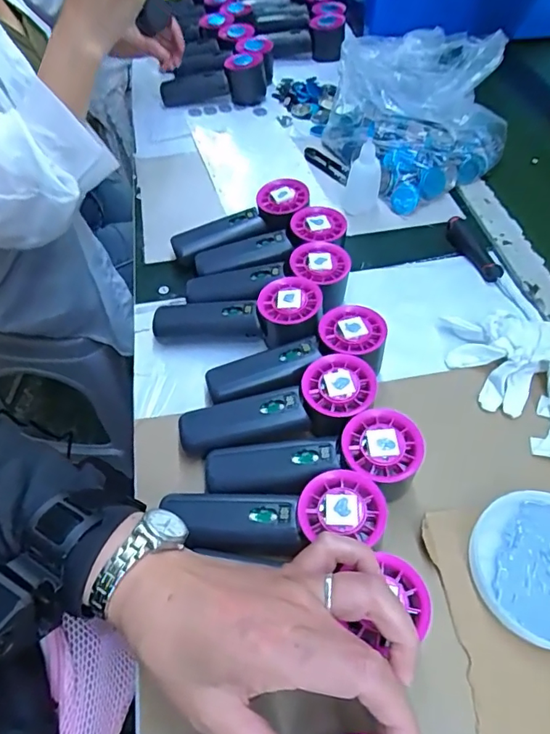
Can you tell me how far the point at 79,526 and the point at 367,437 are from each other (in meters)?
0.20

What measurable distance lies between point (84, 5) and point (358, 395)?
431mm

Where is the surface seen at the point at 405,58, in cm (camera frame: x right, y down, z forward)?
(17.9, -42.3, 67.8)

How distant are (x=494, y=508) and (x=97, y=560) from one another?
27.5 centimetres

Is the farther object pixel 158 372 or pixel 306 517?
pixel 158 372

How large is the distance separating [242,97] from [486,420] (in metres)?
0.62

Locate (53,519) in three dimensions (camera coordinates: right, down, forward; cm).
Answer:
(-12.5, 8.6, 27.9)

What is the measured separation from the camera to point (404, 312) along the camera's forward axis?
0.51 meters

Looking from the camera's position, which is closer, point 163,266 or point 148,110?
point 163,266

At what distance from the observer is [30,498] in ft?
0.95

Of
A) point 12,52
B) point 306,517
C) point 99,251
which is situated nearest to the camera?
point 306,517

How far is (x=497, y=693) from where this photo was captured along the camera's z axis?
0.31m

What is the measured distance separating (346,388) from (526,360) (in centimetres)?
16.7

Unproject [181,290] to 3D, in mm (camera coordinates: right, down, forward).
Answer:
(-99, -81, 523)

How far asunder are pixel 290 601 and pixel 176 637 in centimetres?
5.7

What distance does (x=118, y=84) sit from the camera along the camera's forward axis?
4.147 ft

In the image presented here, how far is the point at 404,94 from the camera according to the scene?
62.5cm

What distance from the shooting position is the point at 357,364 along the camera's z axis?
39.3 centimetres

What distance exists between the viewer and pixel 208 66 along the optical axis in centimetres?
77.1

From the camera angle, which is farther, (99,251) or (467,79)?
(99,251)

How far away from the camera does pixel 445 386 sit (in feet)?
1.45

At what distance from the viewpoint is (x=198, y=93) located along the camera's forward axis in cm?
76.6

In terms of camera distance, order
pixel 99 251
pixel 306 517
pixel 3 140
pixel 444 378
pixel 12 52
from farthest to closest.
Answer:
pixel 99 251 > pixel 12 52 > pixel 3 140 > pixel 444 378 > pixel 306 517
